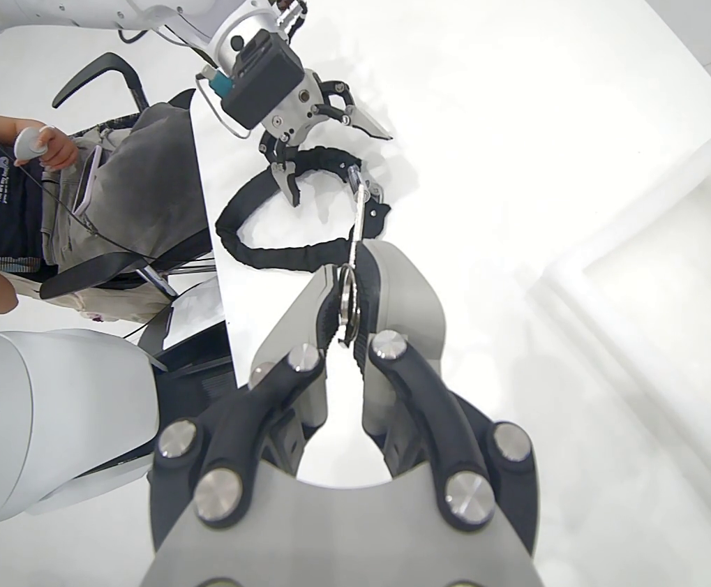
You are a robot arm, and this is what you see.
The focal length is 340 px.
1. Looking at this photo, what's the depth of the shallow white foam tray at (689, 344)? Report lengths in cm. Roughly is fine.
25
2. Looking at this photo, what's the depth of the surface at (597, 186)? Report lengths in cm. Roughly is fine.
29
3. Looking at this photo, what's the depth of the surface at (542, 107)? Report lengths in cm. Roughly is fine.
32
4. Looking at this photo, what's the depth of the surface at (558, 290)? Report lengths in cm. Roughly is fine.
28
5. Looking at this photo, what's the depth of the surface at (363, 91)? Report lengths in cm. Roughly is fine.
42
